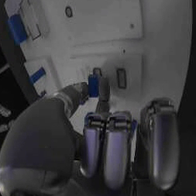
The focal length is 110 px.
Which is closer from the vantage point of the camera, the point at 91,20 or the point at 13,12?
the point at 91,20

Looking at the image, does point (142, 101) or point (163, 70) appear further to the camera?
point (142, 101)

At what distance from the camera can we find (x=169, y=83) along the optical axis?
0.364ft

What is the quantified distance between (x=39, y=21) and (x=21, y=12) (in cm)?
6.4

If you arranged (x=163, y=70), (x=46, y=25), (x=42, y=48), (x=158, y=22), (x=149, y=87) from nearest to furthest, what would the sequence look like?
(x=158, y=22), (x=163, y=70), (x=149, y=87), (x=46, y=25), (x=42, y=48)

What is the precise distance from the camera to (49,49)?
19.5cm

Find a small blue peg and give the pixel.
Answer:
[93, 85]

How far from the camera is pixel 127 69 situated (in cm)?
12.5

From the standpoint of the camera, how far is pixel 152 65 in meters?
0.113

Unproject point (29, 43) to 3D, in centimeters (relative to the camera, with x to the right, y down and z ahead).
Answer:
(-16.9, -11.6, 21.9)

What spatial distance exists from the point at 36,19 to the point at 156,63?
188 millimetres

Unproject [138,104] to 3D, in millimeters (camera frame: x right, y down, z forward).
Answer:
(60, 7, 151)

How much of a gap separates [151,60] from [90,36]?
0.252ft

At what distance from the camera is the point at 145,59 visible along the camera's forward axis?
11.4cm

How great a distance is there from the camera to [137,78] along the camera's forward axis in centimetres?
12.4

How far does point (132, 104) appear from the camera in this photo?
15.9 centimetres

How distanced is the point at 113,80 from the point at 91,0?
0.278ft

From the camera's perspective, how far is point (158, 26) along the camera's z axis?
8.9 cm
